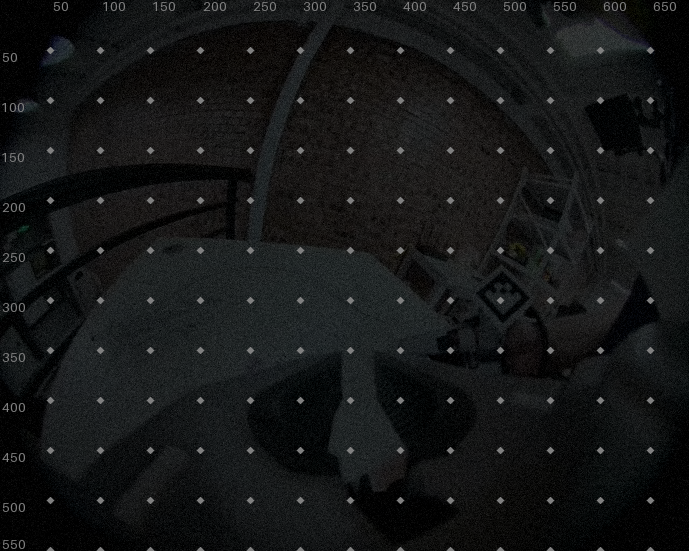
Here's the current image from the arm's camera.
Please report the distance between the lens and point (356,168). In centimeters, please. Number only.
102.7
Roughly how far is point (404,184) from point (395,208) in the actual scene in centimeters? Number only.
19.2
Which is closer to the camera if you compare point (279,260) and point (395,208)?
point (279,260)
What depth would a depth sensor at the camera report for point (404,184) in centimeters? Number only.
109.3
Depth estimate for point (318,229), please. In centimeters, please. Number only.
122.0
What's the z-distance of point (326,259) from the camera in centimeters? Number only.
53.8
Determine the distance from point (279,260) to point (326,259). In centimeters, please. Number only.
15.9
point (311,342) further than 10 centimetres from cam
yes
